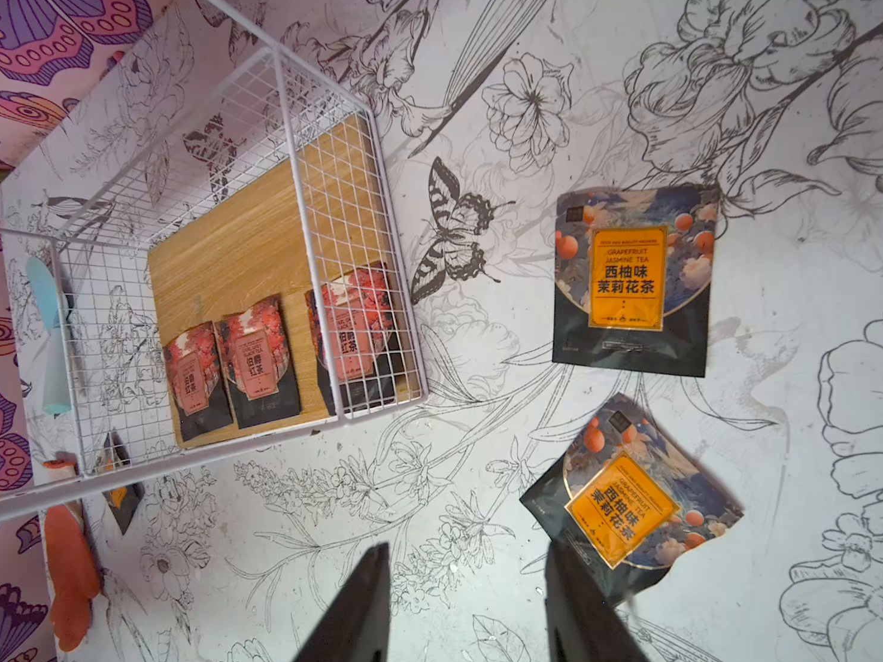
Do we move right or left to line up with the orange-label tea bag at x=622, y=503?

The lateral correction needed for the orange-label tea bag at x=622, y=503 is to the right.

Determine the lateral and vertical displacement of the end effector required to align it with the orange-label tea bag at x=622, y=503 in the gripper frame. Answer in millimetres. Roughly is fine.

Aligning the claw with the orange-label tea bag at x=622, y=503 in the gripper's own frame takes 83 millimetres to the right and 83 millimetres down.

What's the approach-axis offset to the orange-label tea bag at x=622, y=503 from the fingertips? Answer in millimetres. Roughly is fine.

For the fingertips to be even with the orange-label tea bag at x=622, y=503, the arm must advance 97 millimetres.

